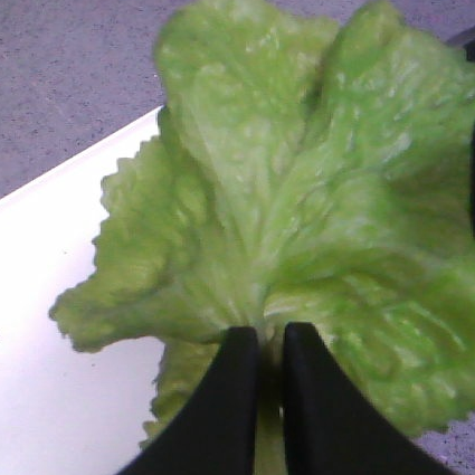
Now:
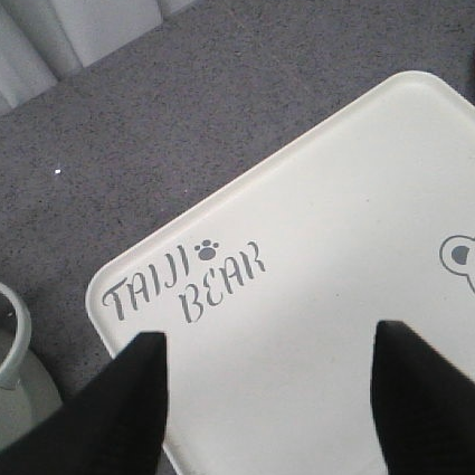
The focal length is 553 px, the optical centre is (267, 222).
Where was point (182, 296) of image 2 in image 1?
out of view
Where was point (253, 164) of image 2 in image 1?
out of view
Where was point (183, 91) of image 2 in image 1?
out of view
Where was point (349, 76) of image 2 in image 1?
[113, 102]
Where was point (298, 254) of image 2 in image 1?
[45, 317]
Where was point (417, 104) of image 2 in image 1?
hidden
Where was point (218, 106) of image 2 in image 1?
out of view
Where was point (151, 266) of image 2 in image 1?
out of view
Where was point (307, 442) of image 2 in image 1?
out of view
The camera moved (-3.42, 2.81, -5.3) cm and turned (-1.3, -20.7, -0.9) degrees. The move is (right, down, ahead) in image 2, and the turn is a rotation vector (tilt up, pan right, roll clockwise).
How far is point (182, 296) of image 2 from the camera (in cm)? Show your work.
Match in image 1: out of view, so can't triangulate
Estimated depth ~ 45.8 cm
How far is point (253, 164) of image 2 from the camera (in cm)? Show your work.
Match in image 1: out of view, so can't triangulate
Estimated depth ~ 51.5 cm
